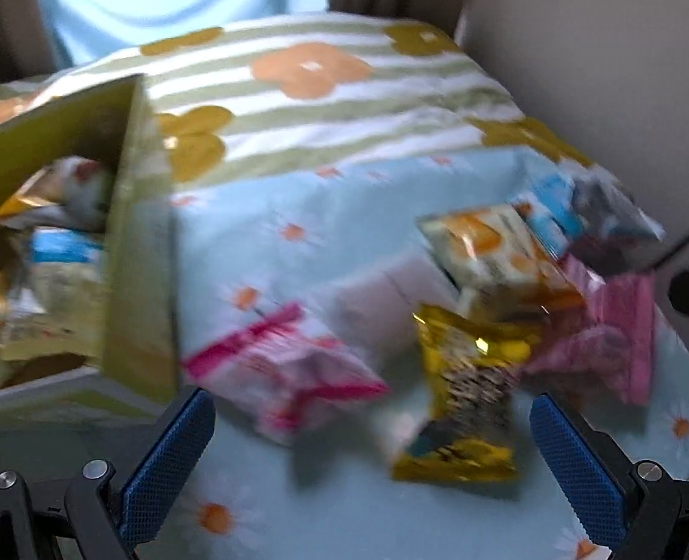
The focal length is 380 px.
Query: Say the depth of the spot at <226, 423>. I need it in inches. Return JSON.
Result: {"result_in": 9.3}
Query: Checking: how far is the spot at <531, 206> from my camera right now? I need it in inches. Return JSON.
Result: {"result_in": 12.1}
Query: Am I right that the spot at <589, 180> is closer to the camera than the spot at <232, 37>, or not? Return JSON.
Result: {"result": true}
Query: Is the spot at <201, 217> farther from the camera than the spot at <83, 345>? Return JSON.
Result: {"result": true}
